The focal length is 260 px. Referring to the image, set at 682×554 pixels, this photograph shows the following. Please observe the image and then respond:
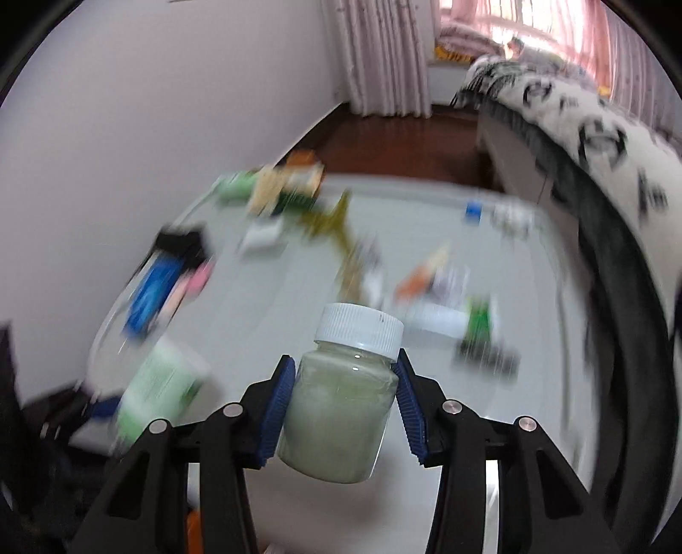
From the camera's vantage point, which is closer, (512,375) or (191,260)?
(512,375)

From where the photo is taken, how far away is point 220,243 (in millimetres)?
355

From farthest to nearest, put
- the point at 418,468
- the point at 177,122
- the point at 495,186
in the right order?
the point at 495,186 > the point at 177,122 > the point at 418,468

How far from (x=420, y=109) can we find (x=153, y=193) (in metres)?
1.759

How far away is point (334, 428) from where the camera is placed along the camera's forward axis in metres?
0.085

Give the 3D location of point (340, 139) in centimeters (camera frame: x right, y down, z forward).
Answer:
(-1.7, -98.0, 143.3)

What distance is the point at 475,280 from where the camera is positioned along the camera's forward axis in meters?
0.250

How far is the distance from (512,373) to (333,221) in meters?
0.252

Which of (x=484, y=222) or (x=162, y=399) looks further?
(x=484, y=222)

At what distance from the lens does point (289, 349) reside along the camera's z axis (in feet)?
0.791

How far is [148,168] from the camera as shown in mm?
490

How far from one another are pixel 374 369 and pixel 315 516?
0.516 ft

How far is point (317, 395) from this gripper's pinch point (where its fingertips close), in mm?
41

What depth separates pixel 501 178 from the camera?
79.1 centimetres

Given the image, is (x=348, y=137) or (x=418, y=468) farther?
(x=348, y=137)

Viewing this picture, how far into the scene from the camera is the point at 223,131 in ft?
2.355

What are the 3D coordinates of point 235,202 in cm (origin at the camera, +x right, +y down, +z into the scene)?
(-18.8, -16.3, 41.0)

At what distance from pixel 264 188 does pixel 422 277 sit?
26.5 cm

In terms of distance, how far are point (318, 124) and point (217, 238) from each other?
1388mm

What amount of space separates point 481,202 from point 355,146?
4.169 feet

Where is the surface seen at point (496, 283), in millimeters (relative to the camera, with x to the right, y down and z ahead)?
(162, -13, 243)

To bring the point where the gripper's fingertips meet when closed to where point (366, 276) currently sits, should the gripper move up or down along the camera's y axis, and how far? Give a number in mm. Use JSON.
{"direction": "up", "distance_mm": 56}

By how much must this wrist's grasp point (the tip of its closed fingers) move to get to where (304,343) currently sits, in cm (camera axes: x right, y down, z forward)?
(-3.7, 0.8, 11.3)

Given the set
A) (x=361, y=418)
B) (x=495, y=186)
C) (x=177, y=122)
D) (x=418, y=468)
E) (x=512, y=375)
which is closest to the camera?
(x=361, y=418)

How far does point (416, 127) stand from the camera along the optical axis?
1.441m

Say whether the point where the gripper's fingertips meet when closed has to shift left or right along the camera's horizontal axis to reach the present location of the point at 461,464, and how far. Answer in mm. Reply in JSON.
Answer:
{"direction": "right", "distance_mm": 29}

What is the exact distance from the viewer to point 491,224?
289mm
